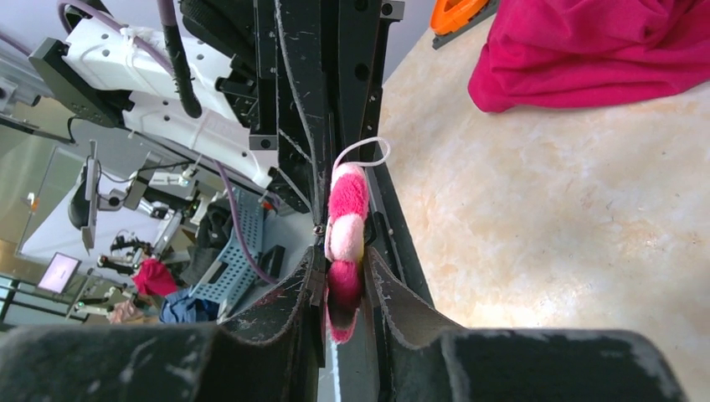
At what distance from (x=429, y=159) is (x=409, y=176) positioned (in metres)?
0.04

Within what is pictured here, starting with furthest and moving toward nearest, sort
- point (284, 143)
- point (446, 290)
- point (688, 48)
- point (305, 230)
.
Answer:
point (305, 230)
point (446, 290)
point (688, 48)
point (284, 143)

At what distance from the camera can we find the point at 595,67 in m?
0.30

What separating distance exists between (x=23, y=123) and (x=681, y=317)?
980mm

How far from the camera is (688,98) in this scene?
25.7 centimetres

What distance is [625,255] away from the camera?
0.25 m

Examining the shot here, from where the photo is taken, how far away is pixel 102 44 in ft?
1.13

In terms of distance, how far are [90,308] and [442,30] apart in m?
3.37

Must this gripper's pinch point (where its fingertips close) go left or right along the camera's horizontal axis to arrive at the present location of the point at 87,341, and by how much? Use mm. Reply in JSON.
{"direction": "left", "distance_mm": 20}

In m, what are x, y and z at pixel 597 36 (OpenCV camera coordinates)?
(0.189, -0.131, 0.280)

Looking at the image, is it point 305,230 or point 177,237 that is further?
point 177,237

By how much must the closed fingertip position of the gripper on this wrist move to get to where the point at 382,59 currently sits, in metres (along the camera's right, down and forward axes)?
(0.018, -0.095, 0.038)

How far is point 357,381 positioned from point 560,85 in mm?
361

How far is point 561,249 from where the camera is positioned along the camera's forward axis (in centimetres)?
28.6

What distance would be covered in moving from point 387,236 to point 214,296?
1.989 ft

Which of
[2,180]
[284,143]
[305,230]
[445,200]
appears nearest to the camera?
[284,143]

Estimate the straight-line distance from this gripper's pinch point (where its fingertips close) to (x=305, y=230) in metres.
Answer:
0.57

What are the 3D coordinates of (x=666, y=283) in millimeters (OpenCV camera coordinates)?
(193, 50, 222)

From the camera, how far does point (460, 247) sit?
373 millimetres

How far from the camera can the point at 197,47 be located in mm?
334

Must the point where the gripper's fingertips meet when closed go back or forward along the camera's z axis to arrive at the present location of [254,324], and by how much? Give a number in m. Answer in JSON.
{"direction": "back", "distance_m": 0.078}

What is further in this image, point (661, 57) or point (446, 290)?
point (446, 290)

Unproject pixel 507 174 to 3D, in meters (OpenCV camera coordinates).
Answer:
(0.153, -0.029, 0.363)

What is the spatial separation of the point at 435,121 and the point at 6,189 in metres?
3.92

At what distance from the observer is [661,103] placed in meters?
0.27

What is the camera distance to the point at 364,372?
395mm

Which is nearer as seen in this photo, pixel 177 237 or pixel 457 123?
pixel 457 123
